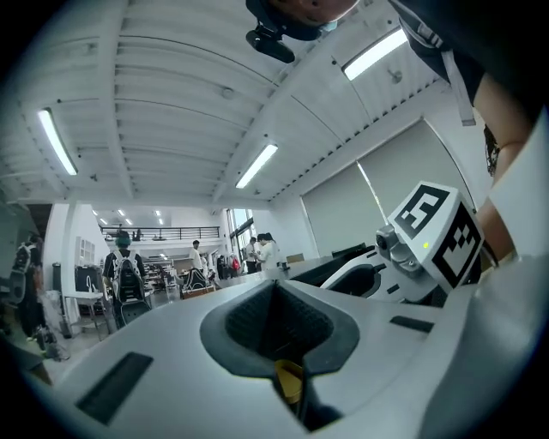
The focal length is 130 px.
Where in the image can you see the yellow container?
(288, 379)

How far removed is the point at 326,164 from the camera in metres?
2.908

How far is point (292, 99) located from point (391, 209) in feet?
8.656

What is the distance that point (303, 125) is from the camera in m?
2.055

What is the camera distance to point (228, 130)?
1.914m

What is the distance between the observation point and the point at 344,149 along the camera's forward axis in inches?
100.81

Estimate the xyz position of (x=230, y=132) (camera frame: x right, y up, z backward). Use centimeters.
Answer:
(-77.3, 151.3, -195.3)

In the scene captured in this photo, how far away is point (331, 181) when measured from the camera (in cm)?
289.9

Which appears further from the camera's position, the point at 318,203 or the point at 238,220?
the point at 238,220

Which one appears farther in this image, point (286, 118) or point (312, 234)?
point (312, 234)

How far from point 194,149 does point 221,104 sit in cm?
97.4

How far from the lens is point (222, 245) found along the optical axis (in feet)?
13.421

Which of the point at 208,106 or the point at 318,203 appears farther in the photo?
the point at 318,203

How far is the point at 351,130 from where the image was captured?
2270mm

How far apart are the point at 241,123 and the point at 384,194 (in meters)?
2.967

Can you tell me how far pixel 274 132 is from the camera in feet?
6.773

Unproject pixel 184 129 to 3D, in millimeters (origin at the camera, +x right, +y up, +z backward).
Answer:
(-1452, 1444, -1601)

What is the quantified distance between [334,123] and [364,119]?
2.534 feet
